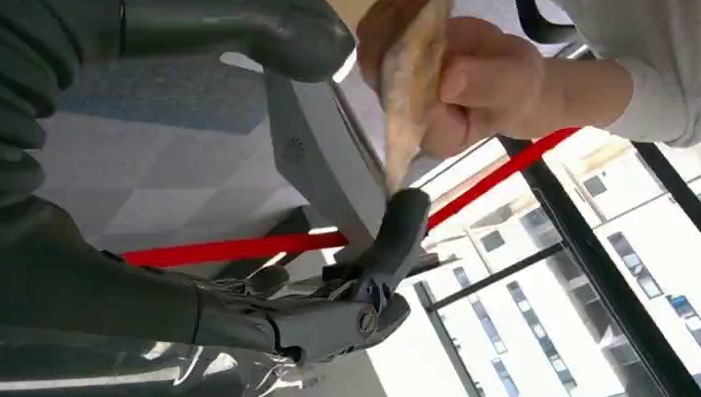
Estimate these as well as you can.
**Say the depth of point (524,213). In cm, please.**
347.6

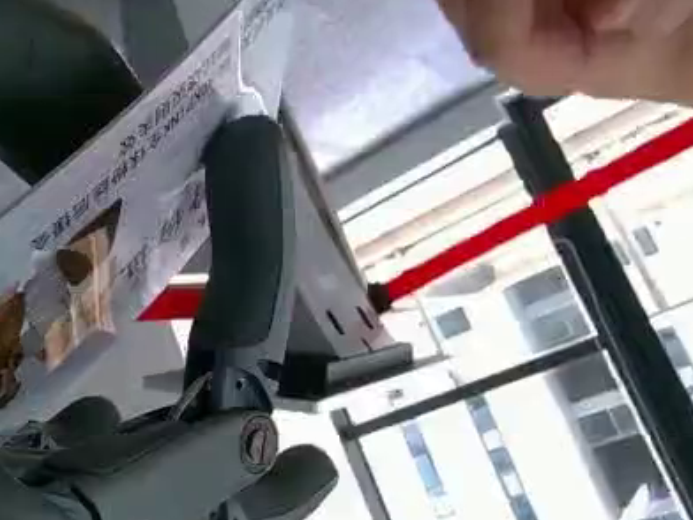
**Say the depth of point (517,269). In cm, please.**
370.6

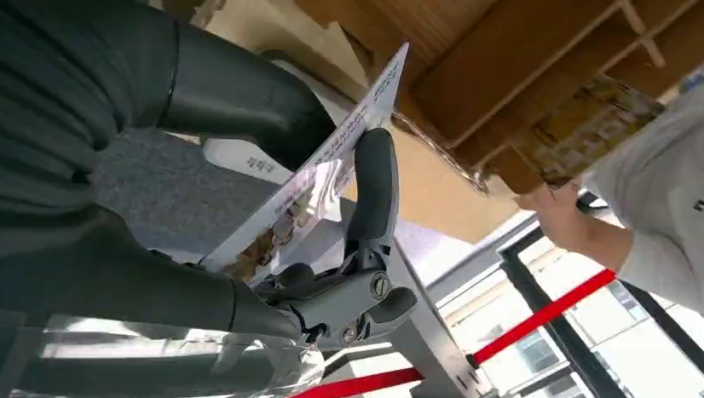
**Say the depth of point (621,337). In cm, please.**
290.2

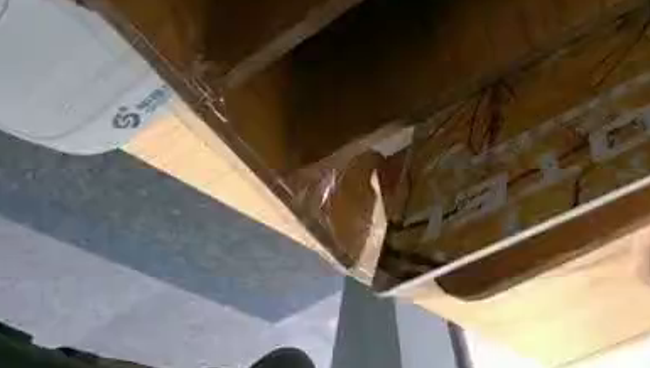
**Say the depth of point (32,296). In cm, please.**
185.4

